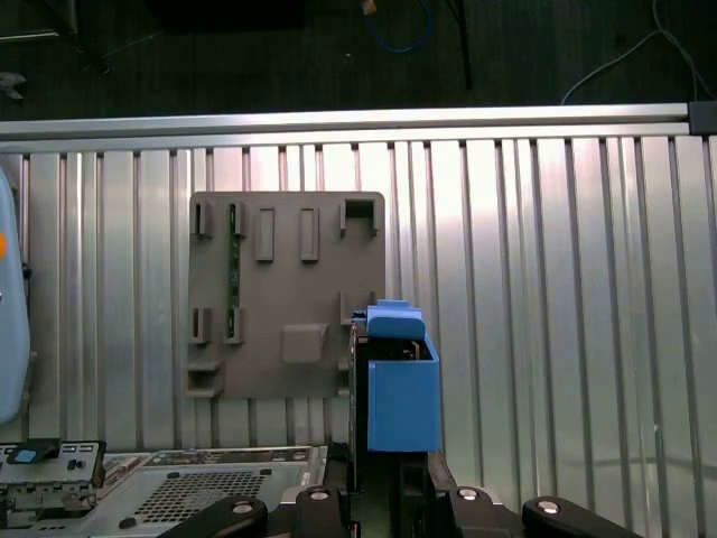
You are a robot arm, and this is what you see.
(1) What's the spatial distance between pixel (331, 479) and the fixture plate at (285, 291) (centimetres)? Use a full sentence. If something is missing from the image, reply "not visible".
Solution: A straight line from pixel (331, 479) to the fixture plate at (285, 291) would be 35.1 cm long.
